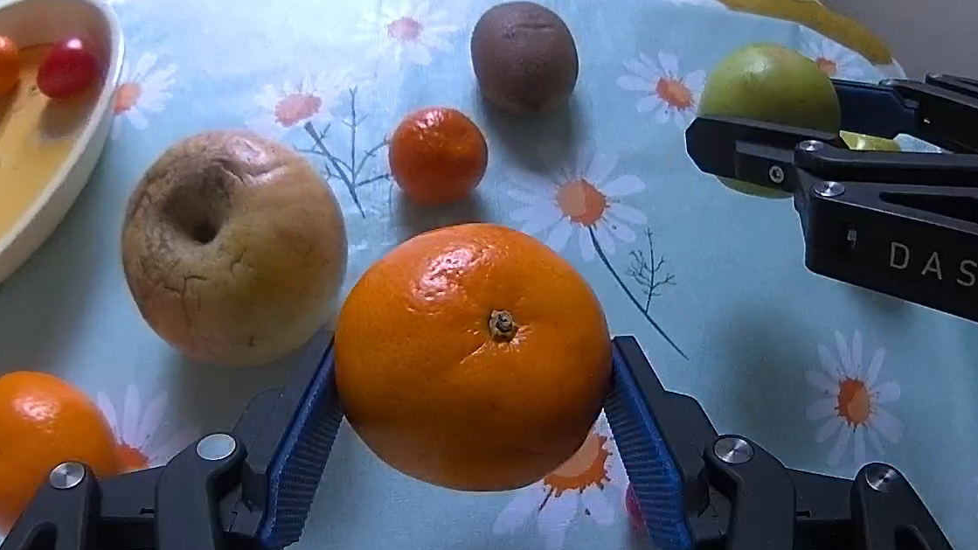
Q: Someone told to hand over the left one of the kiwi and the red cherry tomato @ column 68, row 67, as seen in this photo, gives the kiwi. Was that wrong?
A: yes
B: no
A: A
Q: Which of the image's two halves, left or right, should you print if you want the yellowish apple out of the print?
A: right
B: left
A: A
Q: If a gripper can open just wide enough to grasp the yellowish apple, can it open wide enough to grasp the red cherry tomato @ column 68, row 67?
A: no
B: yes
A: B
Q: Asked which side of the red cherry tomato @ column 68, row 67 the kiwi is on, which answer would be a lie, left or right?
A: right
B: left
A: B
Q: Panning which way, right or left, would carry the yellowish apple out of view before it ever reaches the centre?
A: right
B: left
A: A
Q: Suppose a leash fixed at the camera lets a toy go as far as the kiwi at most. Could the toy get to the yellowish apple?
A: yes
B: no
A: A
